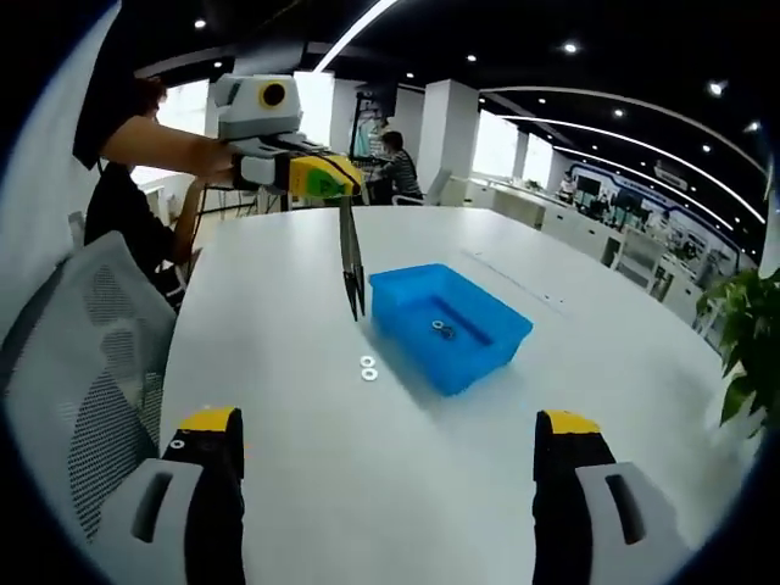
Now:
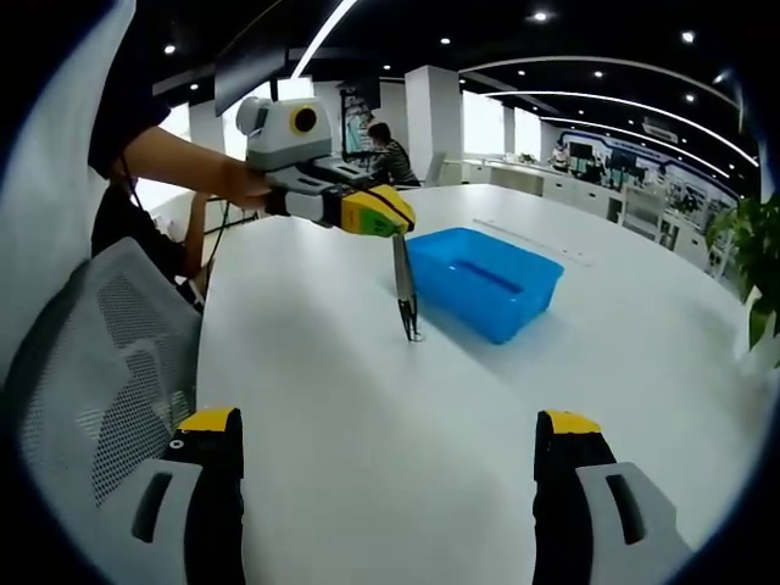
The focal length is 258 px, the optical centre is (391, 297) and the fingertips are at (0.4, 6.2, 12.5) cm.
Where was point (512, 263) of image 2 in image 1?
[482, 311]
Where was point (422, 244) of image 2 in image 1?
[394, 278]
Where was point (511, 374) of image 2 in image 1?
[458, 430]
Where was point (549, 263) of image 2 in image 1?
[518, 318]
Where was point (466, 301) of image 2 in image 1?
[425, 346]
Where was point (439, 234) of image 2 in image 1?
[416, 269]
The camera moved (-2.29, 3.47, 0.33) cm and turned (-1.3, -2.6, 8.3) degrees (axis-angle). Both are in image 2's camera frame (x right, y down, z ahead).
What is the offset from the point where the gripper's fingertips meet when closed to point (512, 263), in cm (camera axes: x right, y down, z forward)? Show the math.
Same point in image 1: (482, 311)
Lens distortion: too large to triangulate
Depth by eye ~ 30.3 cm
Right of the camera ~ 15.5 cm
Down from the camera ~ -4.3 cm
Offset = (right, down, depth) - fingertips = (15.5, -4.3, 30.3) - (0.4, 6.2, 12.5) = (15.1, -10.5, 17.8) cm
Is that point where the fingertips would close? no
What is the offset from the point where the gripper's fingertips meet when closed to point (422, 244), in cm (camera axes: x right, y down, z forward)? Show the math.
Same point in image 1: (394, 278)
Lens distortion: small
Without the rotation = (394, 278) rotated by (1.3, 2.6, -8.3) degrees = (402, 271)
Parallax in y = 271 - 244 = 27 px
Pixels from centre = 271 - 297 = -26 px
Depth = (focal length * move down - pixels from centre * move ahead) / parallax = (258 * 3.47 - (-26) * 0.33) / 27 = (895.26 - (-8.58)) / 27 = 903.84 / 27 = 33.5 cm
Right of the camera ~ 4.0 cm
Down from the camera ~ -7.1 cm
Offset = (right, down, depth) - fingertips = (4.0, -7.1, 33.5) - (0.4, 6.2, 12.5) = (3.6, -13.3, 21.0) cm
Is that point where the fingertips would close? no
